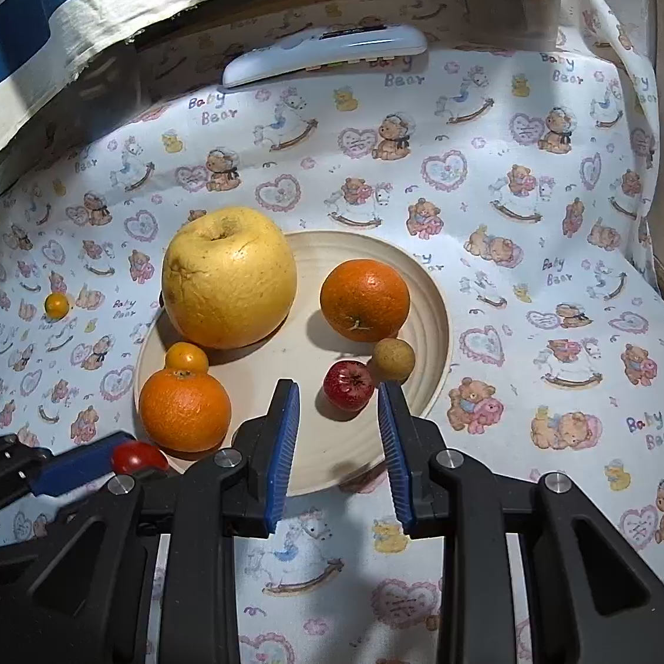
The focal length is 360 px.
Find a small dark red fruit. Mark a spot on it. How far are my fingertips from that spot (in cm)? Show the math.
Where the fingertips would meet: at (341, 396), depth ≈ 12.9 cm
Small dark red fruit: at (346, 384), depth ≈ 17.5 cm
Ahead = object depth − fingertip depth = 17.5 − 12.9 = 4.6 cm
Right of the fingertips ≈ 0.3 cm
Down from the fingertips ≈ 0.7 cm
Distance = √(ahead² + right² + down²) = √(4.6² + 0.3² + 0.7²) = 4.7 cm
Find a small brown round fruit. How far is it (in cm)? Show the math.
Position in the image: (392, 357)
Edge pixels: (372, 354), (414, 363)
Span in the image = √((414 − 372)² + (363 − 354)²) = 43 px
Real span ≈ 2.3 cm
Depth = focal length × real span / span in the image = 360 × 2.3 / 43 = 19.3 cm
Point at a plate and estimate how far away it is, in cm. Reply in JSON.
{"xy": [337, 448], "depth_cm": 17.1}
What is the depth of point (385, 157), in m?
0.256
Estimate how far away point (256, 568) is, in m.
0.134
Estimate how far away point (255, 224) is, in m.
0.208
